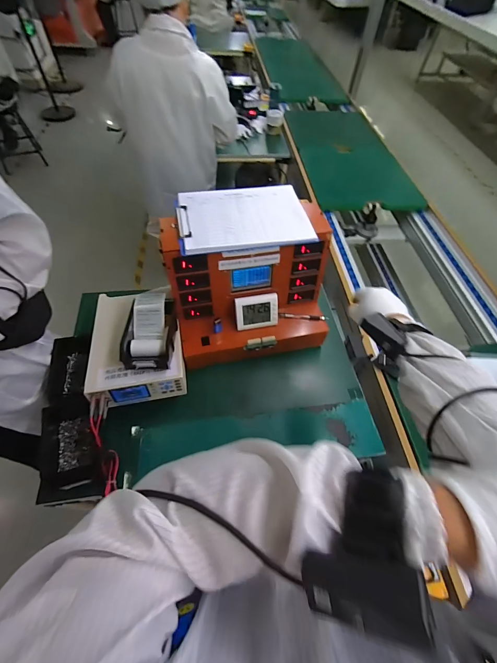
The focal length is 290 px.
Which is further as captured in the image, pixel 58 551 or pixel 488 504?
pixel 58 551

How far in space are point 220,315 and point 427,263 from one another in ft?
3.112

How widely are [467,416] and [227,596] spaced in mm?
279

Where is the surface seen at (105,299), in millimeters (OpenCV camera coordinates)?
(-400, -88, 823)

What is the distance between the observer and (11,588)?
204mm

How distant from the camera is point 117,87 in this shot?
1132 millimetres

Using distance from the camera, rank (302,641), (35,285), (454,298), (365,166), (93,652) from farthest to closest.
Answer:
(365,166)
(454,298)
(35,285)
(302,641)
(93,652)

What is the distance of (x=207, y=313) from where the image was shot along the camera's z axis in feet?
2.648

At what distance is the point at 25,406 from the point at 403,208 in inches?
61.77

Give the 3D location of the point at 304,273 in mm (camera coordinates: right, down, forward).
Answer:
(150, -155, 787)

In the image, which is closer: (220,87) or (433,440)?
(433,440)

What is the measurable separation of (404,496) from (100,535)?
0.214m

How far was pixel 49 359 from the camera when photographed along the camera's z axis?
74.4 cm

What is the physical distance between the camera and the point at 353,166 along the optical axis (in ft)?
5.083

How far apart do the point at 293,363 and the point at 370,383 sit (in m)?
0.235

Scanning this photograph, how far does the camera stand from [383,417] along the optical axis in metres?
0.832

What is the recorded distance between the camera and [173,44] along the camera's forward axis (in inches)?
41.03

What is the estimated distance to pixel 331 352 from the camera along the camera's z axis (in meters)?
0.876

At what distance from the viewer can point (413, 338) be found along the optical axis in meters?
0.423

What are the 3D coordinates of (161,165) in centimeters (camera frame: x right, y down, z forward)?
(-40.9, -77.5, 137.9)

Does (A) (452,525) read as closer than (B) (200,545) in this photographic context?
Yes

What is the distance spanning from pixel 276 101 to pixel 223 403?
1724 millimetres

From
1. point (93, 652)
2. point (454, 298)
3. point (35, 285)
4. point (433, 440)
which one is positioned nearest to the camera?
point (93, 652)
